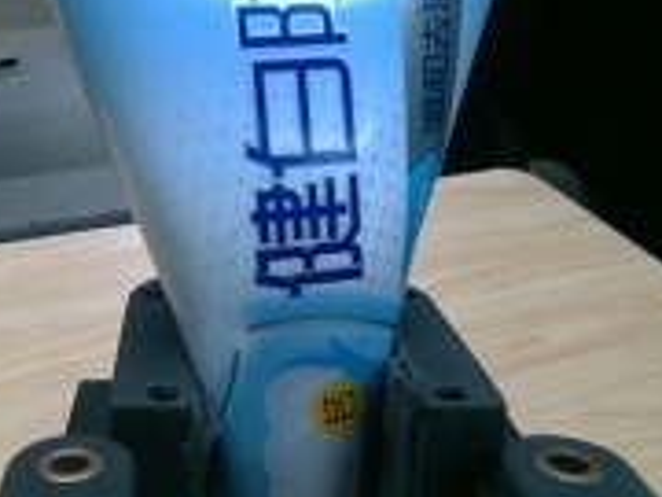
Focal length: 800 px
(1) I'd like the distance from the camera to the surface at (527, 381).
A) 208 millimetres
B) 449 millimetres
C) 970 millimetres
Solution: B
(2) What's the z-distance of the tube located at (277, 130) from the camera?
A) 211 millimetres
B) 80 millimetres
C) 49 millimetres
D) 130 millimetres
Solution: B
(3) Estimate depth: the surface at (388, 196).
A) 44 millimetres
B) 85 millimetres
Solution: B
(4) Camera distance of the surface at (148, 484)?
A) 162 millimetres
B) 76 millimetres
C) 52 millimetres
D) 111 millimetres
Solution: B
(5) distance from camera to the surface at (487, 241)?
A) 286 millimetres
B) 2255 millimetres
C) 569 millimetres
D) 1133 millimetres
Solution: C
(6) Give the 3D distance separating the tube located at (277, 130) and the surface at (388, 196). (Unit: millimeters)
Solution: 14 millimetres
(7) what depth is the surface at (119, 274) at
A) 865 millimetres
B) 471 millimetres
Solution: B
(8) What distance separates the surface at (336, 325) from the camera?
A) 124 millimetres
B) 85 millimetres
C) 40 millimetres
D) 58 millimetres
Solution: B
